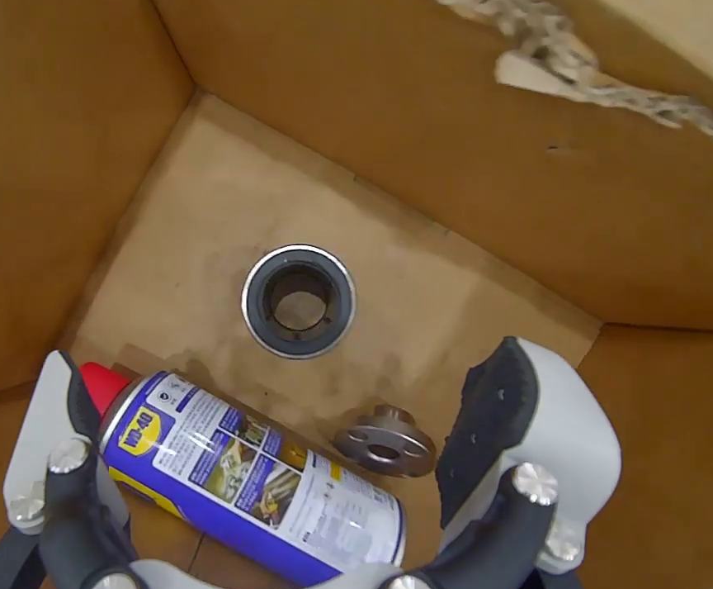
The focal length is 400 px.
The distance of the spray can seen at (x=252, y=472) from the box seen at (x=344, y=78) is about 177mm.
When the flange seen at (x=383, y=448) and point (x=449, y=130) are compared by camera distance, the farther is the flange seen at (x=383, y=448).
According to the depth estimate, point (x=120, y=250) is 228mm from the camera.
